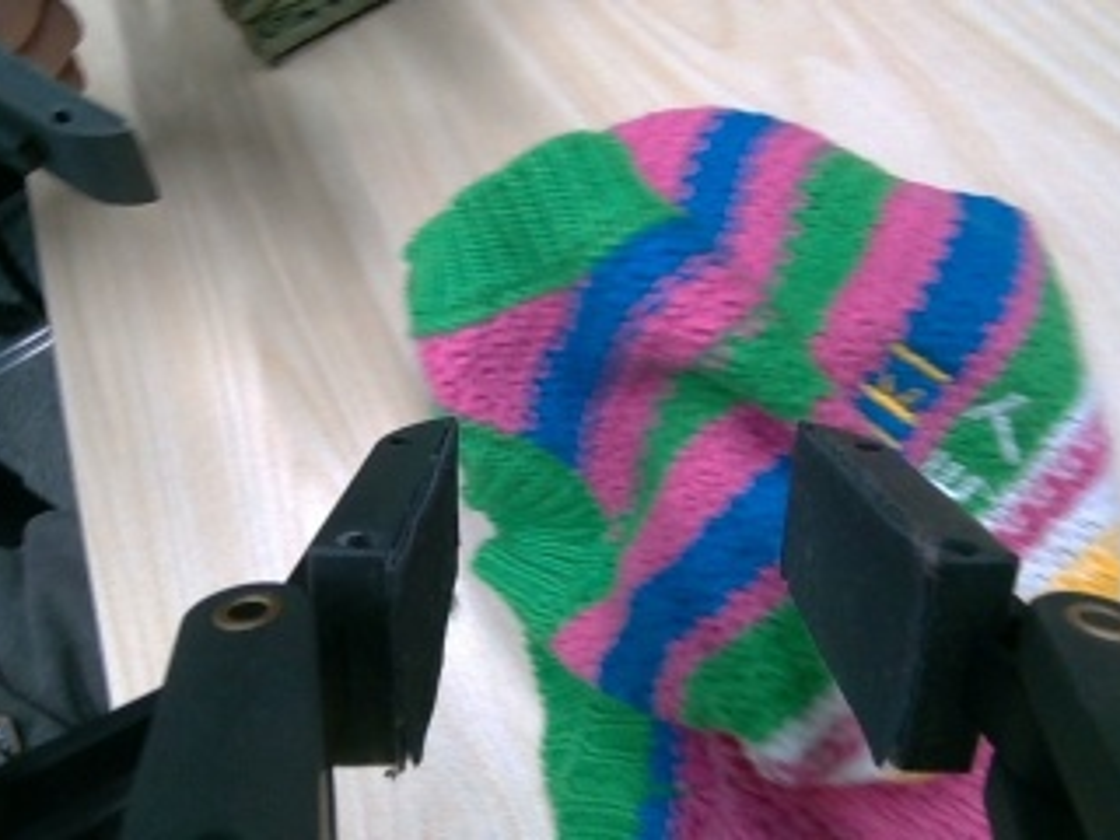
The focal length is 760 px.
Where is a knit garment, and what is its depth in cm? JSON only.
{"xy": [691, 288], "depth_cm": 13.8}
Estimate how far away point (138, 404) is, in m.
0.24
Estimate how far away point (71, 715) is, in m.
0.30
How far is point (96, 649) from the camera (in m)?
0.31
